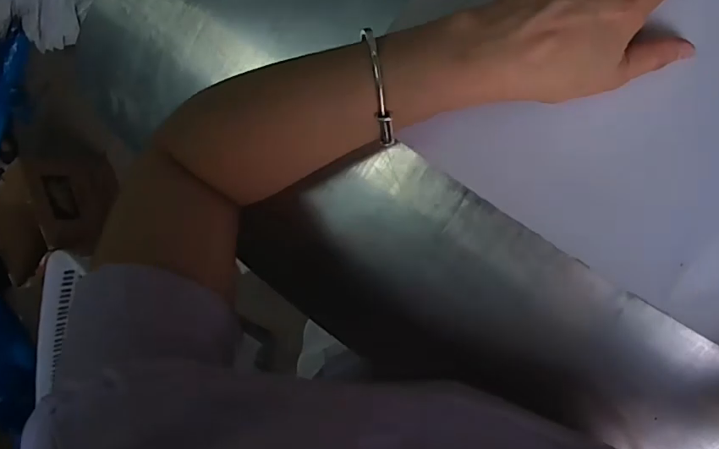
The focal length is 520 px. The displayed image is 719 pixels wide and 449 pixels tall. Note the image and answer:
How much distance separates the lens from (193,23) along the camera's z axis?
0.372m

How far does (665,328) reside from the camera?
11.47 inches

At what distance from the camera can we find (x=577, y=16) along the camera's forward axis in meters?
0.233

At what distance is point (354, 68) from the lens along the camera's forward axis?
299 mm

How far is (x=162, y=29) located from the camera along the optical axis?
381 mm

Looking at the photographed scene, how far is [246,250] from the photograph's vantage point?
376 millimetres
